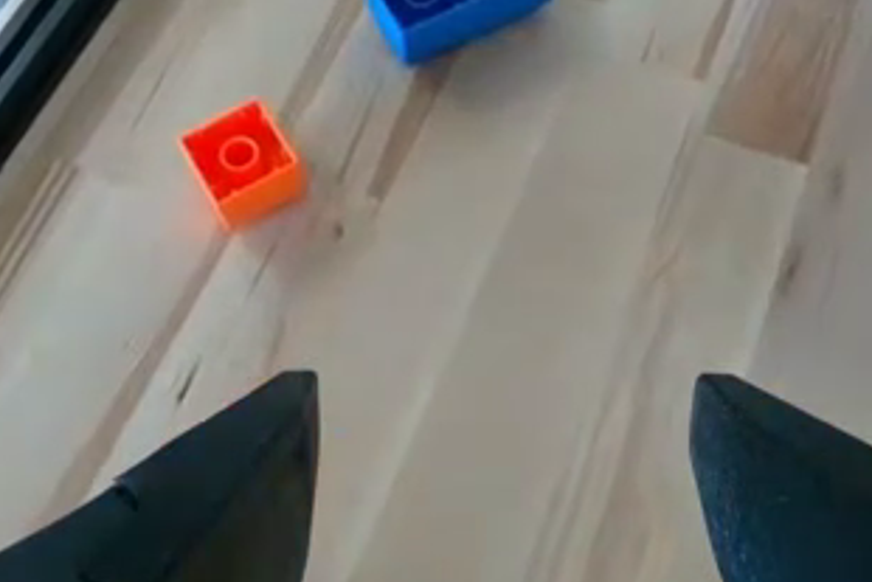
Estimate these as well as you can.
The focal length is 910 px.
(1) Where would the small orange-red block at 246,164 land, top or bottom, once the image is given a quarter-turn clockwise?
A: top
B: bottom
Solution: A
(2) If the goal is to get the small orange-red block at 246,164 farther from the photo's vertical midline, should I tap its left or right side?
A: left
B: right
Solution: B
